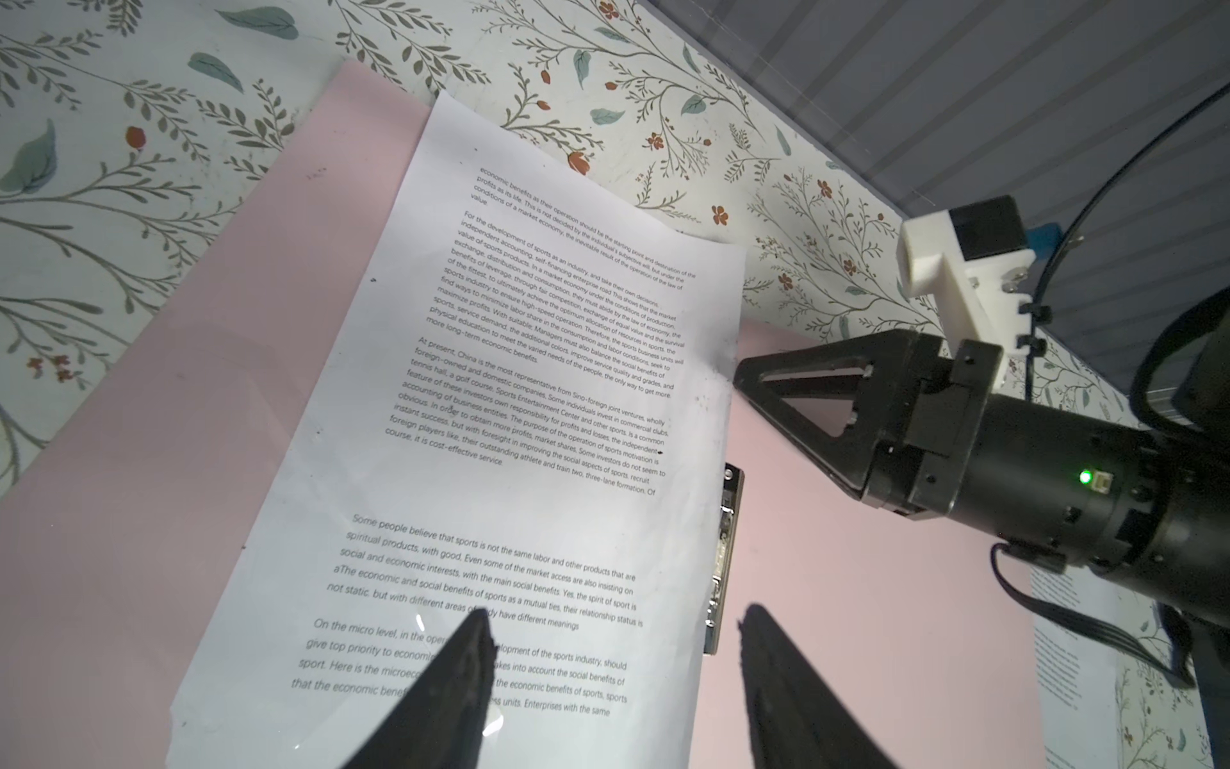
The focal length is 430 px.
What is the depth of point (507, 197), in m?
0.258
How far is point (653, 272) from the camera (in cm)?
29.2
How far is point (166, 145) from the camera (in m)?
0.191
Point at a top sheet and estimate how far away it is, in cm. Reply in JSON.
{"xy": [501, 471], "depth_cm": 21.7}
